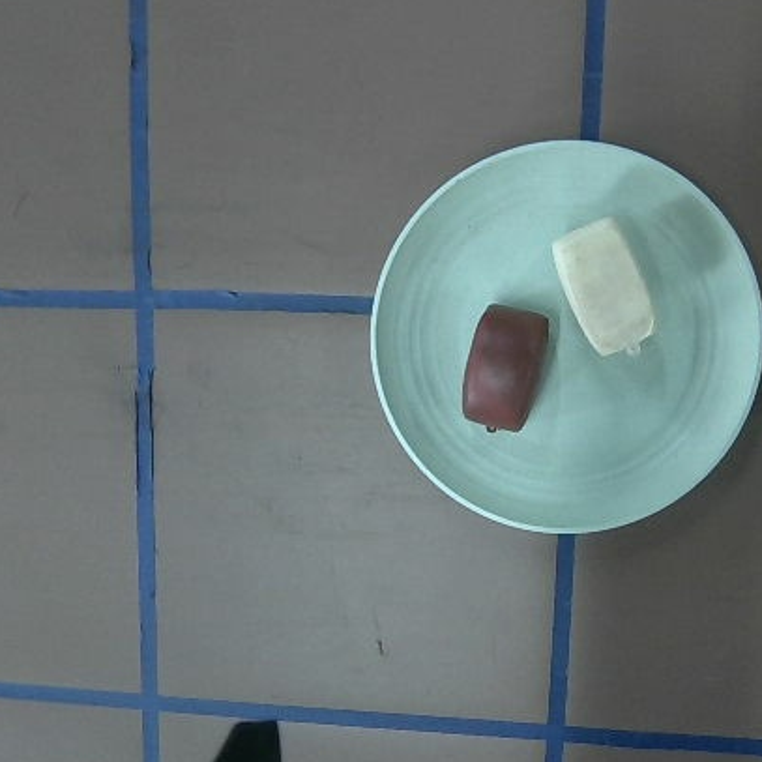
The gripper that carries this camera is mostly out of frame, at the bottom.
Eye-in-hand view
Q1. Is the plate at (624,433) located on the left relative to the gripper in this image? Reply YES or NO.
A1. NO.

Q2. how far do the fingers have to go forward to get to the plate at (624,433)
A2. 31.0 cm.

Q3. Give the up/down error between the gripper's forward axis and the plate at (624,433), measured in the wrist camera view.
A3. 2.2 cm up.

